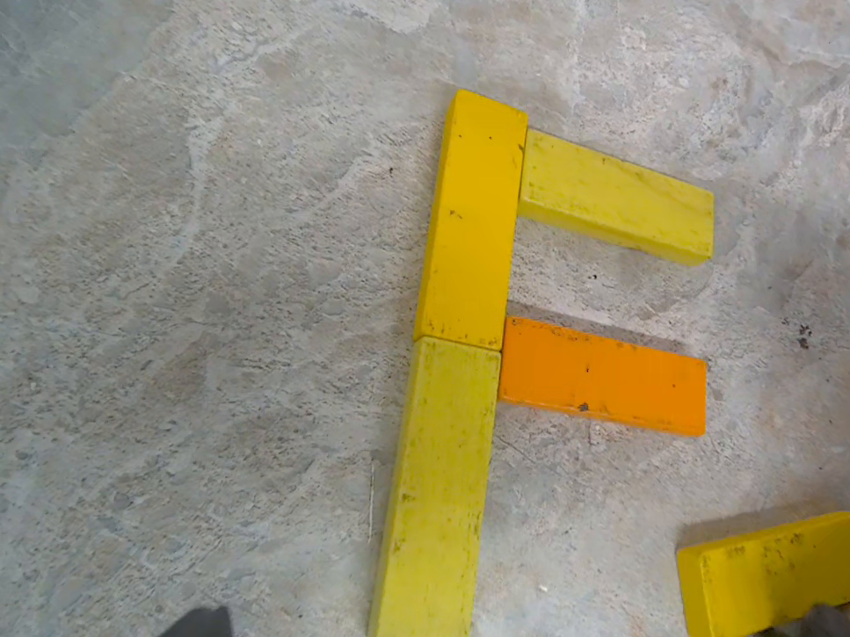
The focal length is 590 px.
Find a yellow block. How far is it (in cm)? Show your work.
Location: (591, 194)
Edges: (604, 240), (630, 164)
Size in pixels = √((630 − 604)² + (240 − 164)²) = 80 px
Physical size ≈ 3.1 cm
Distance from the camera = focal length × physical size / size in pixels = 590 × 3.1 / 80 = 22.9 cm
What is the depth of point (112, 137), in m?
0.182
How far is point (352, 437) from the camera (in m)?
0.189
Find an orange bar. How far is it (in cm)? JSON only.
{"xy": [578, 373], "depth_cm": 20.8}
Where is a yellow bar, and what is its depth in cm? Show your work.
Location: (439, 491)
Edges: (390, 493), (484, 505)
Size in pixels = √((484 − 390)² + (505 − 493)²) = 95 px
Physical size ≈ 2.9 cm
Distance from the camera = focal length × physical size / size in pixels = 590 × 2.9 / 95 = 18.0 cm
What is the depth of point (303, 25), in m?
0.214
